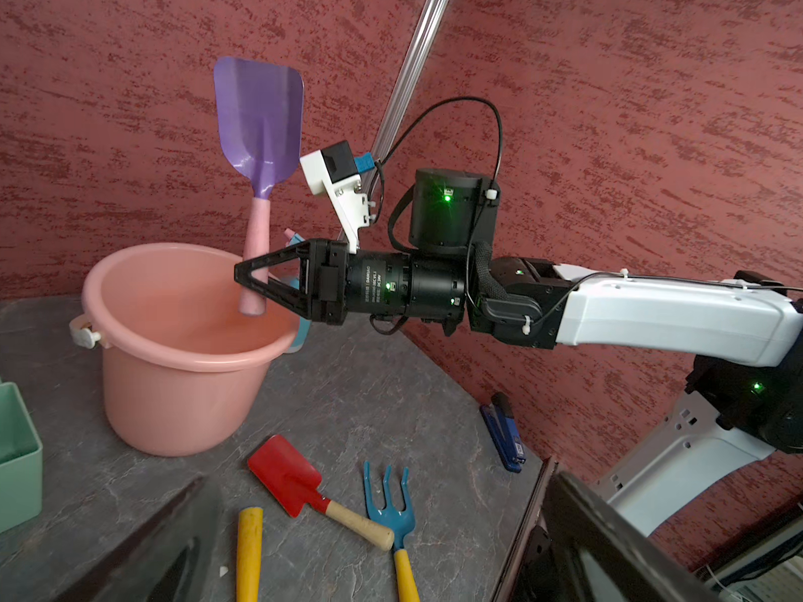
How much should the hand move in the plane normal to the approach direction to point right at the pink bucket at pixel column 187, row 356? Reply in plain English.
In the gripper's frame, pointing the fingers straight at the pink bucket at pixel column 187, row 356 calls for a shift of 17.7 cm left and 9.5 cm down.
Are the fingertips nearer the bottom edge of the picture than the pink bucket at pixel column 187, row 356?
Yes.
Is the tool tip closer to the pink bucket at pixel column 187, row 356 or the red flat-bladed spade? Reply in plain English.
Between the pink bucket and the red flat-bladed spade, the closer to the fingers is the pink bucket.
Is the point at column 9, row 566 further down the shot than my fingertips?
Yes.
